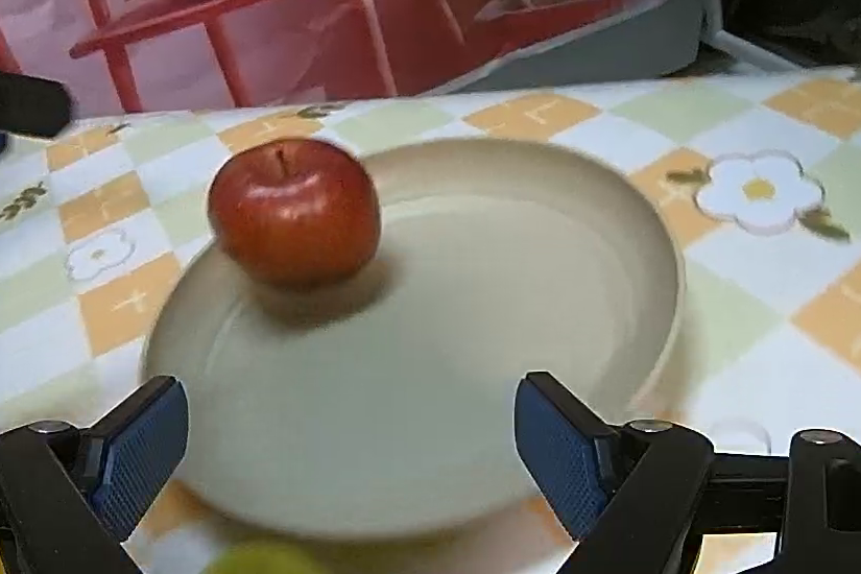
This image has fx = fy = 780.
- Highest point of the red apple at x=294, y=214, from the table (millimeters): 60
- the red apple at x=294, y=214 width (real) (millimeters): 67
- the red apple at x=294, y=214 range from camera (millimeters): 287
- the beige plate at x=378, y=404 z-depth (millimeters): 261
